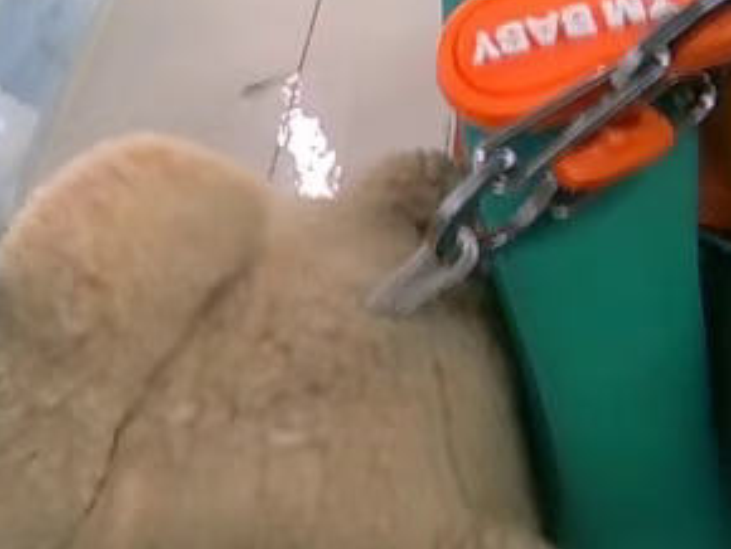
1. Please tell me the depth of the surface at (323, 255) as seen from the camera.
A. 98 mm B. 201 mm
A
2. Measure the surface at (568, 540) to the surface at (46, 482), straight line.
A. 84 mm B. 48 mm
B
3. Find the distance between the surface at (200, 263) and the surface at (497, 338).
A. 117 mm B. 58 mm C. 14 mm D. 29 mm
D
